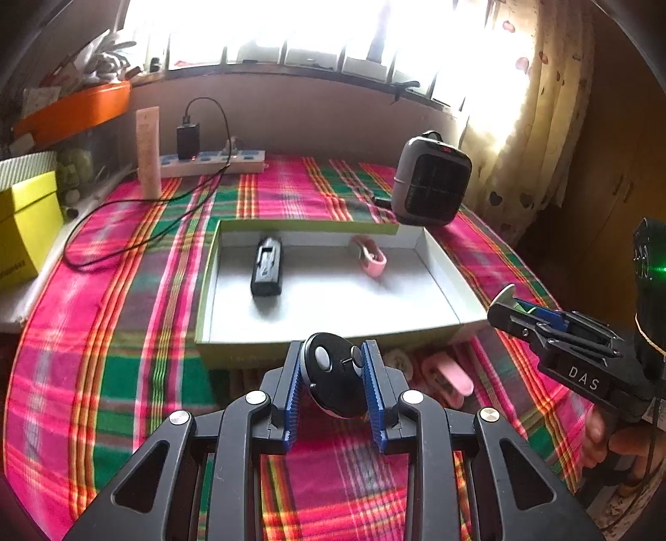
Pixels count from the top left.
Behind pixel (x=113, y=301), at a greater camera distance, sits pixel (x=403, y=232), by 4.8 inches.
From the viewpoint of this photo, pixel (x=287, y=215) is 12.7 inches away.
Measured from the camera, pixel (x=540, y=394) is 7.4 inches away.
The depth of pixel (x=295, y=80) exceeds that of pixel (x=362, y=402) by 13.5 inches.
